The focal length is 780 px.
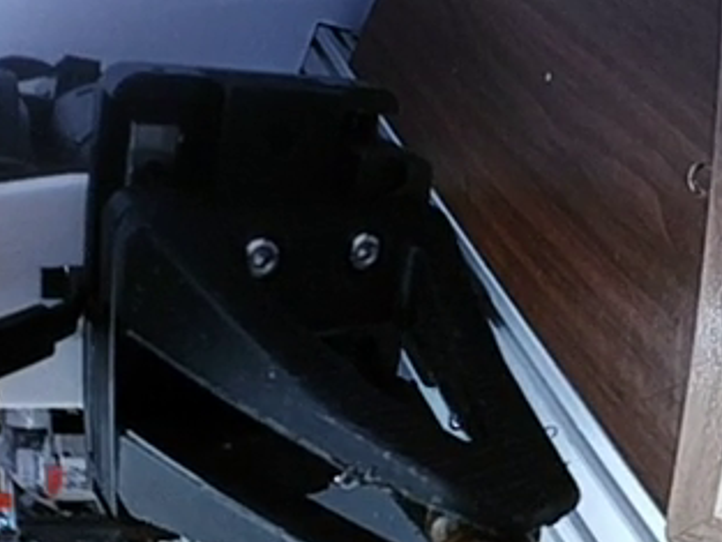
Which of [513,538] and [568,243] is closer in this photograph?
[513,538]

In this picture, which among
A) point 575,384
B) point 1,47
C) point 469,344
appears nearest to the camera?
point 469,344

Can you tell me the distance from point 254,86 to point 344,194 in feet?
0.092

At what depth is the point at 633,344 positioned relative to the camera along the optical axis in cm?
32.5

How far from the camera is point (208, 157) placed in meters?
0.146

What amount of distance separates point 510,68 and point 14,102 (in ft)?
0.921

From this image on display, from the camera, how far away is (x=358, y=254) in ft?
0.476

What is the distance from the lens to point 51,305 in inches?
5.85

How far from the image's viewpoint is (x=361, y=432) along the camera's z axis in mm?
106

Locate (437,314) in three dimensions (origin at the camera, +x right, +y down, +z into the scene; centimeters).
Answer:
(1.3, 0.8, 13.8)

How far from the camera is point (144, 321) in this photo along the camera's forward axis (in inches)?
5.15

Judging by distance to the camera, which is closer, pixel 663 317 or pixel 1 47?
pixel 663 317

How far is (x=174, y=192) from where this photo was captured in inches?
5.36

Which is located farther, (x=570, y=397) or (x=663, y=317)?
(x=570, y=397)

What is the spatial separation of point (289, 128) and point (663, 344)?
22.1 centimetres

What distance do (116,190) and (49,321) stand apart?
0.028 meters

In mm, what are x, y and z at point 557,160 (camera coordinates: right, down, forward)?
(96, -54, 372)

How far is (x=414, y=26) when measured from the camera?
49.5 centimetres

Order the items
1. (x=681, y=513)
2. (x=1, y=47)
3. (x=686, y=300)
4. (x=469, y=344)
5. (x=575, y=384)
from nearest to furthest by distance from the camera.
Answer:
1. (x=469, y=344)
2. (x=681, y=513)
3. (x=686, y=300)
4. (x=575, y=384)
5. (x=1, y=47)

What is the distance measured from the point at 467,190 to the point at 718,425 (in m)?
0.218

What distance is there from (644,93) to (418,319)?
22.9cm

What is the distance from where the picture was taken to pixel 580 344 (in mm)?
353

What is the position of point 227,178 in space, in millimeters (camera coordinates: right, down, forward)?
(-25, -17, 146)
